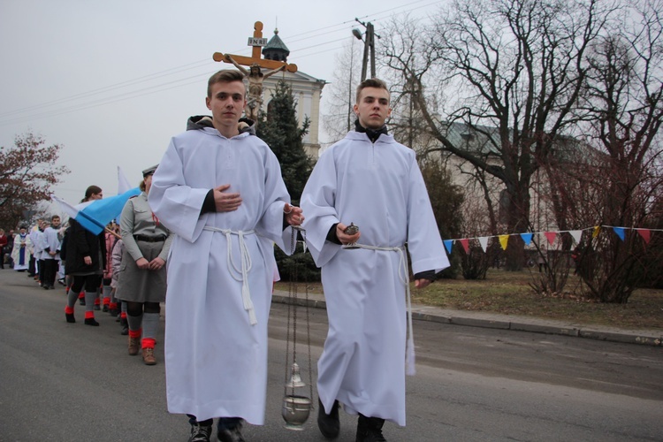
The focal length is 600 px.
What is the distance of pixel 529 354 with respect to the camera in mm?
7824

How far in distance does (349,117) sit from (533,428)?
1173 inches

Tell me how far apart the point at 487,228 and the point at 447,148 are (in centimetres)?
1035

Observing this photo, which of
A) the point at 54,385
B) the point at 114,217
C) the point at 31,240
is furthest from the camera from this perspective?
the point at 31,240

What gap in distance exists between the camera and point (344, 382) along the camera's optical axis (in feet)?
12.5

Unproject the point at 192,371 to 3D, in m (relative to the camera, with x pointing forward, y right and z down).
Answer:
(3.50, -0.81, 0.88)

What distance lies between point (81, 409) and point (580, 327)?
26.1 ft

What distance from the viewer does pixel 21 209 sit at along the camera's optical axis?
3800cm

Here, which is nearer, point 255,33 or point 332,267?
point 332,267

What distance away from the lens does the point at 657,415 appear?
4.80 meters

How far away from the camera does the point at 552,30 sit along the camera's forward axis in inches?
1087

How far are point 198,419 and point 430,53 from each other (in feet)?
95.1

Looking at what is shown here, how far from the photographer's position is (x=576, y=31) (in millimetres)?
27188

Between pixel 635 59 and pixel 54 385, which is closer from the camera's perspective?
pixel 54 385

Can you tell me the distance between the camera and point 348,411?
3785mm

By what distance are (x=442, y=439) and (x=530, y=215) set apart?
1173 centimetres

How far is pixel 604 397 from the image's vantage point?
5.38 meters

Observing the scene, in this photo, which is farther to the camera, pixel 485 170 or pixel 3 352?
pixel 485 170

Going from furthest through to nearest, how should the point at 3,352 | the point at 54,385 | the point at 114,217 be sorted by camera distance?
1. the point at 114,217
2. the point at 3,352
3. the point at 54,385

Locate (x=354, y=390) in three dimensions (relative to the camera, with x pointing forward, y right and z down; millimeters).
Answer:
(3756, 141, 1061)

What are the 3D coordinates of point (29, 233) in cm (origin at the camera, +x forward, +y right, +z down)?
(2358, -1188, 50)

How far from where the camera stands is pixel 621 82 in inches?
995

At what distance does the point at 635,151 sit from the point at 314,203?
9.86 m
